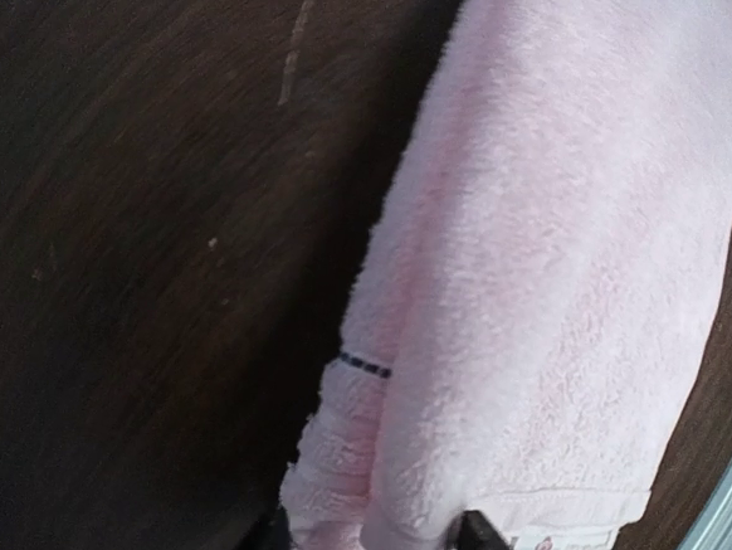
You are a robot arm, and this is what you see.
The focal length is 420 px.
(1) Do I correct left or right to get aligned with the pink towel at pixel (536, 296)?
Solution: Confirmed: right.
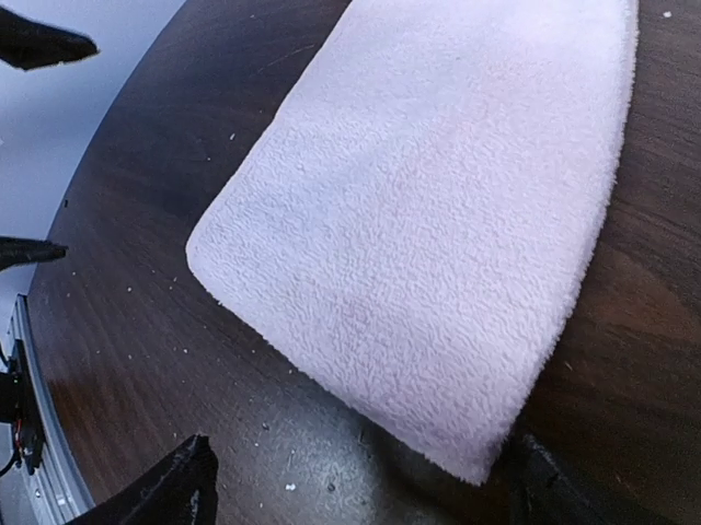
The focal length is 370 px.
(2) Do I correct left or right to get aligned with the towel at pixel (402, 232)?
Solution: Confirmed: right.
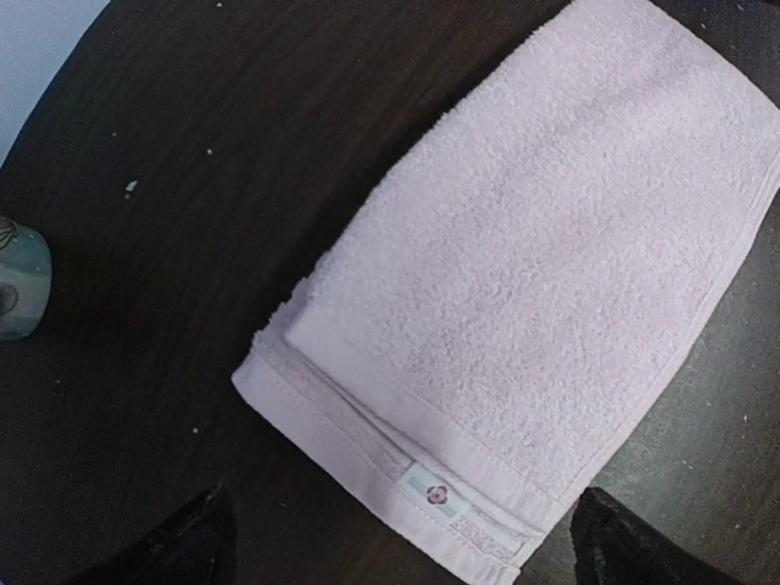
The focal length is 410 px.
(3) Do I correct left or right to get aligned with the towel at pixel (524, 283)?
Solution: Confirmed: right.
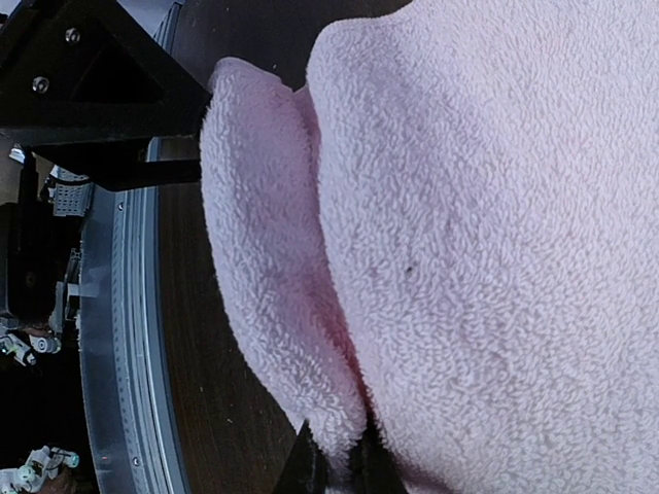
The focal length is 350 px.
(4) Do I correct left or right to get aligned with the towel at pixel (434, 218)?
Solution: Confirmed: right.
